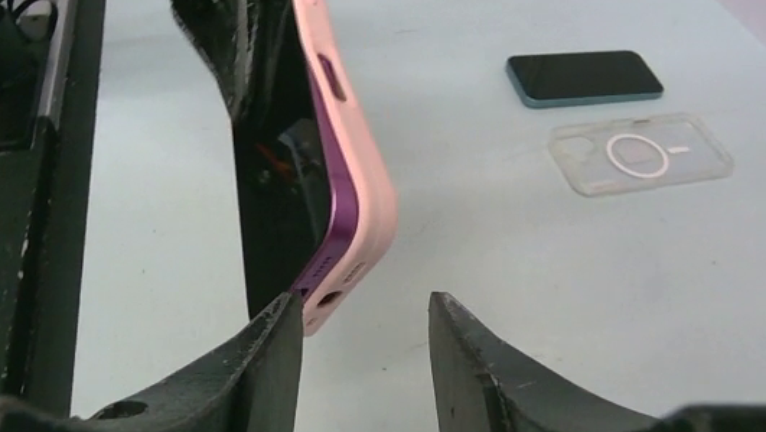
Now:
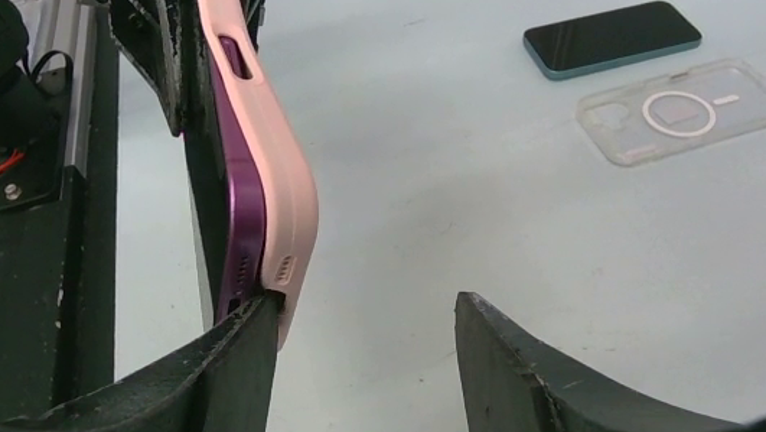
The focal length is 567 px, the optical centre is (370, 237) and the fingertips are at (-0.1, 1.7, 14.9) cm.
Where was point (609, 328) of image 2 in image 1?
[560, 339]
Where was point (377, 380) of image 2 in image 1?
[342, 365]
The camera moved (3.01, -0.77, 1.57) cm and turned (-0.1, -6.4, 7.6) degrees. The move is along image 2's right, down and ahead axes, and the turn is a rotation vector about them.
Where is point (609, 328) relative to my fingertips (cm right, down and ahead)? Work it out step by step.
Same point in image 1: (560, 339)
Lens distortion: small
Without the rotation = (560, 339) rotated by (0.1, 6.4, -7.6) degrees = (646, 311)
Disparity in x = 646 - 609 = 37 px
Pixels from centre = 646 - 370 = 276 px
Depth = (focal length · move right - pixels from centre · move ahead) / disparity = (567 · 3.01 - 276 · 1.57) / 37 = (1706.67 - 433.32) / 37 = 1273.35 / 37 = 34.4 cm
Right of the camera = (x - centre x) · depth / focal length = (609 - 370) · 34.4 / 567 = 14.5 cm
Down from the camera = (y - centre y) · depth / focal length = (328 - 237) · 34.4 / 567 = 5.5 cm
From the fingertips = (right, down, depth) - fingertips = (14.5, 5.5, 34.4) - (-0.1, 1.7, 14.9) = (14.6, 3.8, 19.5) cm
Between the fingers? no
